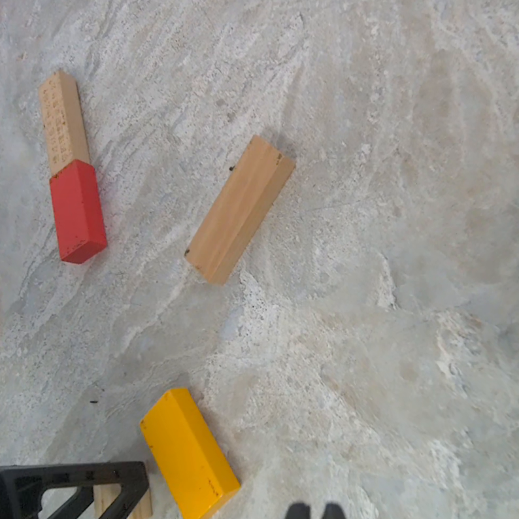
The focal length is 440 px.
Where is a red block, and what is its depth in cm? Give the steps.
Pixel: (74, 186)
Edges: (69, 163), (85, 260)
Apparent span = sqrt((85 - 69)^2 + (260 - 163)^2) = 98 px
True span: about 6.4 cm
Distance = focal length * true span / apparent span = 440 * 6.4 / 98 = 28.7 cm
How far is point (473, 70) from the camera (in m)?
0.206
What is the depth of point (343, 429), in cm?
21.0
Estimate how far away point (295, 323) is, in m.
0.229
